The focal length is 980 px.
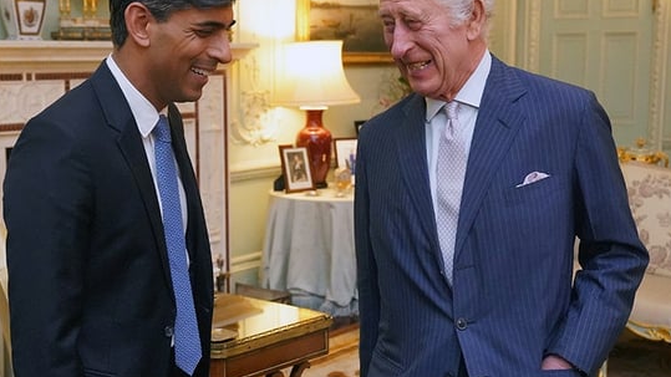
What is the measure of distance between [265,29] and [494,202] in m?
4.87

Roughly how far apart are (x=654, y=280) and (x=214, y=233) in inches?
101

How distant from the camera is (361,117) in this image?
7.25 metres

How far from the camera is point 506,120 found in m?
1.65

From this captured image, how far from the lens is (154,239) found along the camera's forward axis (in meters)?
1.58

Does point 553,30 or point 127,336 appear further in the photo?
point 553,30

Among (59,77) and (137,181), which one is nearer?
(137,181)

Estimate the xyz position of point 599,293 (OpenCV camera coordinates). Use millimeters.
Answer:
(452, 179, 1676)

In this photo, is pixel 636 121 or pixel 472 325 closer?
pixel 472 325

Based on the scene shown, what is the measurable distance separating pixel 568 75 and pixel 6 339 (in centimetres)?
548

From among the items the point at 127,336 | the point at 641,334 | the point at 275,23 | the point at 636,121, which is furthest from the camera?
the point at 636,121

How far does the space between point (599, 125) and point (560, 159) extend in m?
0.10

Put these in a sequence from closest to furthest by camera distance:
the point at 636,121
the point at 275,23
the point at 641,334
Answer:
the point at 641,334, the point at 275,23, the point at 636,121

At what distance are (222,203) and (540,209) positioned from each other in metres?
4.45

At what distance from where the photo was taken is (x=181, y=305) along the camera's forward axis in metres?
1.71

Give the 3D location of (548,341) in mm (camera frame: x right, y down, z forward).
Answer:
(364, 262, 1670)

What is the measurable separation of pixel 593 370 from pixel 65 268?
2.90 feet

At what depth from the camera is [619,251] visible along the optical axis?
66.6 inches

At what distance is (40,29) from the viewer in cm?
469

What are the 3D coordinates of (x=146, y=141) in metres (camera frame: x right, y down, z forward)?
(-0.32, -0.08, 1.66)

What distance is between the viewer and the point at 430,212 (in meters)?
1.65

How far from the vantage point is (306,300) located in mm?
6049

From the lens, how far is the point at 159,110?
166 cm
